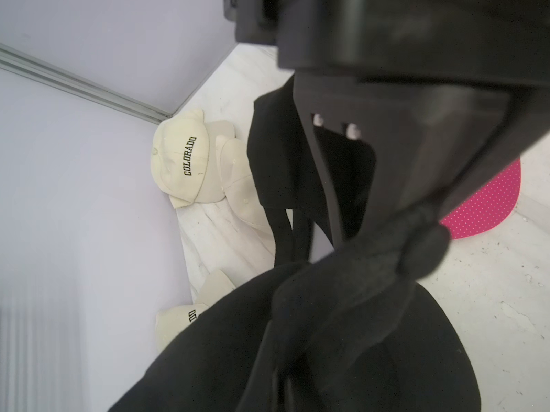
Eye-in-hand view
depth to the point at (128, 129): 638 millimeters
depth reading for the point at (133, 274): 508 millimeters
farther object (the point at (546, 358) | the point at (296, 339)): the point at (546, 358)
